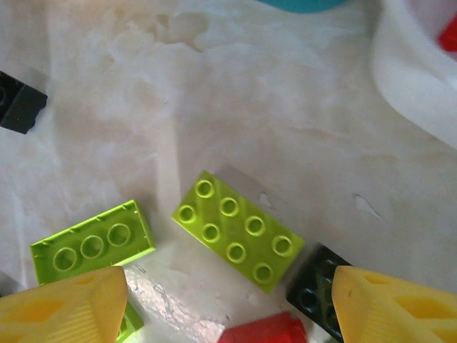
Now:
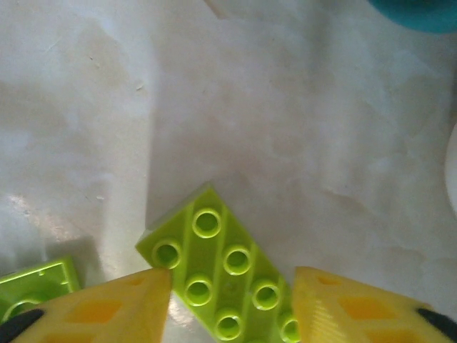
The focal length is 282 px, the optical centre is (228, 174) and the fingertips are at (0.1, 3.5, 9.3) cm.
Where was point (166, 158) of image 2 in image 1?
[185, 135]
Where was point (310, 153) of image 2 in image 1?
[274, 107]
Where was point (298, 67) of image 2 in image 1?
[252, 61]
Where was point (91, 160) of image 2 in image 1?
[146, 148]
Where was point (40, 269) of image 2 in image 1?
[123, 206]
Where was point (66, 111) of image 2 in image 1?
[130, 126]
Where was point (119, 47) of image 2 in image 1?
[152, 86]
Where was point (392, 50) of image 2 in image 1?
[313, 29]
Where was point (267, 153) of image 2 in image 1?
[245, 115]
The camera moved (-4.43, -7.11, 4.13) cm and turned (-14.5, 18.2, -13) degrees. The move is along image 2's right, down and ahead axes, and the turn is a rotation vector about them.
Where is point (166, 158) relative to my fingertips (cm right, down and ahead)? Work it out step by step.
In image 1: (185, 135)
Lens distortion: small
Without the rotation = (185, 135) rotated by (14.5, -18.2, 13) degrees = (99, 27)
Disparity in y = 27 - 158 = -131 px
Pixels from centre = 27 - 174 = -147 px
Depth = (focal length * move down - pixels from centre * move ahead) / disparity = (282 * (-7.11) - (-147) * 4.13) / (-131) = (-2005.02 - (-607.11)) / (-131) = -1397.91 / (-131) = 10.7 cm
Right of the camera = (x - centre x) * depth / focal length = (166 - 228) * 10.7 / 282 = -2.4 cm
Down from the camera = (y - centre y) * depth / focal length = (158 - 174) * 10.7 / 282 = -0.6 cm
From the fingertips = (right, down, depth) - fingertips = (-2.4, -0.6, 10.7) - (0.1, 3.5, 9.3) = (-2.5, -4.1, 1.4) cm
Between the fingers? no
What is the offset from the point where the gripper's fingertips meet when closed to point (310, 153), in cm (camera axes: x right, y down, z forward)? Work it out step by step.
In image 1: (274, 107)
Lens distortion: small
Without the rotation = (274, 107) rotated by (14.5, -18.2, 13) degrees = (208, 29)
Disparity in y = 29 - 153 = -124 px
Pixels from centre = 29 - 174 = -145 px
Depth = (focal length * move down - pixels from centre * move ahead) / disparity = (282 * (-7.11) - (-145) * 4.13) / (-124) = (-2005.02 - (-598.85)) / (-124) = -1406.17 / (-124) = 11.3 cm
Right of the camera = (x - centre x) * depth / focal length = (310 - 228) * 11.3 / 282 = 3.3 cm
Down from the camera = (y - centre y) * depth / focal length = (153 - 174) * 11.3 / 282 = -0.8 cm
From the fingertips = (right, down, depth) - fingertips = (3.3, -0.8, 11.3) - (0.1, 3.5, 9.3) = (3.2, -4.3, 2.0) cm
Between the fingers? no
